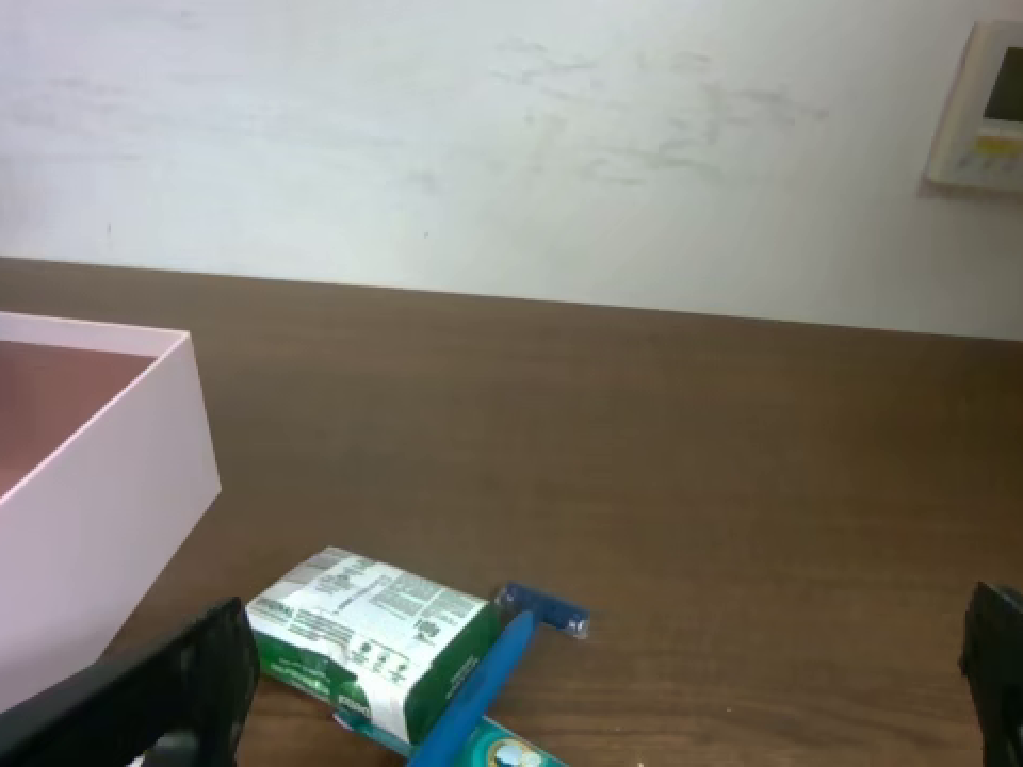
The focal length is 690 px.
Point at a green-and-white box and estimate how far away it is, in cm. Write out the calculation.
Position in the image: (374, 638)
Edge pixels: (330, 704), (398, 569)
Size in pixels = √((398 - 330)² + (704 - 569)²) = 151 px
True size ≈ 5.4 cm
Distance from the camera = focal length · true size / size in pixels = 690 · 5.4 / 151 = 24.7 cm
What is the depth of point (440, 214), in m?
0.585
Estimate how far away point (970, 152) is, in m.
0.565
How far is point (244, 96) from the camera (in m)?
0.532
